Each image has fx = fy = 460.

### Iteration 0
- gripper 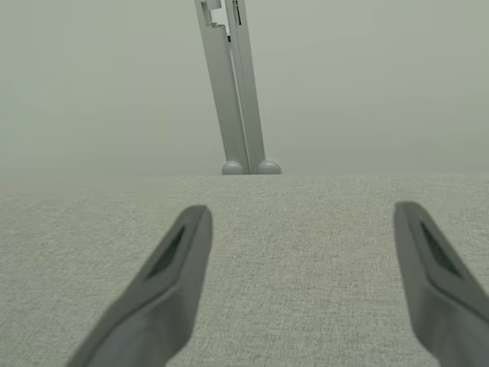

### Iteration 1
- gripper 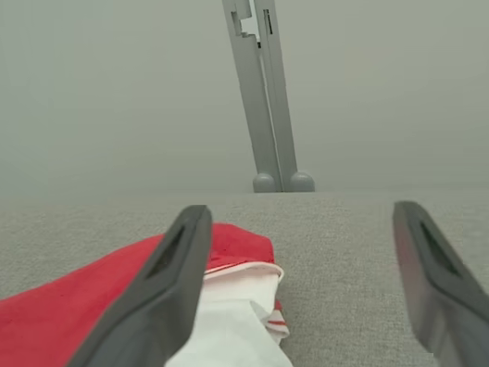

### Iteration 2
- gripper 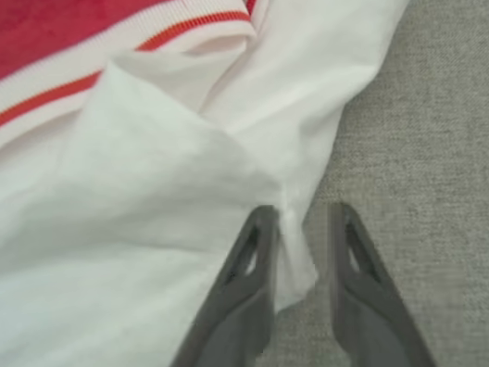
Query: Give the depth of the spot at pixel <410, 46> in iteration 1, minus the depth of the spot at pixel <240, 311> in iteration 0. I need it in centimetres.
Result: 32.1 centimetres.
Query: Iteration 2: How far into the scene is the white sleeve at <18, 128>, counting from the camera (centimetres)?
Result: About 12.5 centimetres.
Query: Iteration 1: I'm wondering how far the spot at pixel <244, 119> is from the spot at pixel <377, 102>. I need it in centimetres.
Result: About 21.3 centimetres.
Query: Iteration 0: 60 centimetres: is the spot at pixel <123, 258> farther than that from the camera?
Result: No.
